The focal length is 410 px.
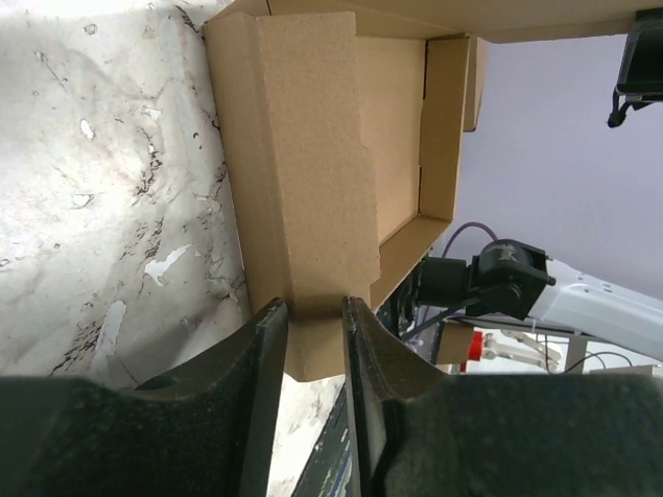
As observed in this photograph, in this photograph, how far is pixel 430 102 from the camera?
30.8 centimetres

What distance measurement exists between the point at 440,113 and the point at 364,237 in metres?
0.199

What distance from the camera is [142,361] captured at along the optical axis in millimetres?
123

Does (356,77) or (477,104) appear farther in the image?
(477,104)

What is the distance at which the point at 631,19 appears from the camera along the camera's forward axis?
223 mm

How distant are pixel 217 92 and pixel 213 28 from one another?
0.019 m

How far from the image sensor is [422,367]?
83 millimetres

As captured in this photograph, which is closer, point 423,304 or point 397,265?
point 397,265

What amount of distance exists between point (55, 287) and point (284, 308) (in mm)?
64

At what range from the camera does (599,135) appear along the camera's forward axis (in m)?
0.636

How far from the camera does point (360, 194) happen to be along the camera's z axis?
0.143 meters

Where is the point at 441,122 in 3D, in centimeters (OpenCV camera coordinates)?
(8.3, -9.5, 31.0)

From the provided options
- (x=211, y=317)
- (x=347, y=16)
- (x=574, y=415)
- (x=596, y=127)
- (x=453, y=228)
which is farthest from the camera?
(x=453, y=228)

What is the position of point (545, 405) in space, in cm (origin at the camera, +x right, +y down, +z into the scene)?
(1.7, 1.2, 3.2)

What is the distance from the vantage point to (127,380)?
0.118m

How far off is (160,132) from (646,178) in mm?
757

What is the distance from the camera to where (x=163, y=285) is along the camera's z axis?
12.8 centimetres

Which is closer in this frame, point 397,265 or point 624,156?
point 397,265

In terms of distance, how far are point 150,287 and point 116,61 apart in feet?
0.206

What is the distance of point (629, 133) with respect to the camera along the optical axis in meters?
0.620

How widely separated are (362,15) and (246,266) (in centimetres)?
11.5

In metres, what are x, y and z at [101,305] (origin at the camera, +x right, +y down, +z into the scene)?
(-0.061, 0.015, 0.108)

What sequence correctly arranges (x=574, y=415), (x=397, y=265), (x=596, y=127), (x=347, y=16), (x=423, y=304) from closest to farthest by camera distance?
(x=574, y=415), (x=347, y=16), (x=397, y=265), (x=423, y=304), (x=596, y=127)
